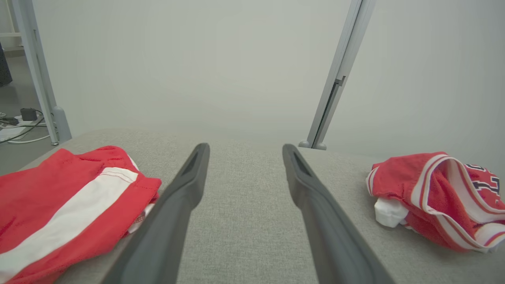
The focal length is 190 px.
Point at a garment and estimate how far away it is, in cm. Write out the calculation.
Position in the image: (446, 190)
Edge pixels: (425, 236), (454, 157)
Apparent span = √((454 - 425)² + (236 - 157)²) = 84 px
Physical span ≈ 10.3 cm
Depth = focal length · physical span / apparent span = 190 · 10.3 / 84 = 23.3 cm
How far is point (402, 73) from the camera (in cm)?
63.1
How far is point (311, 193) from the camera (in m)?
0.073
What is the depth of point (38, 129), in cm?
97.8
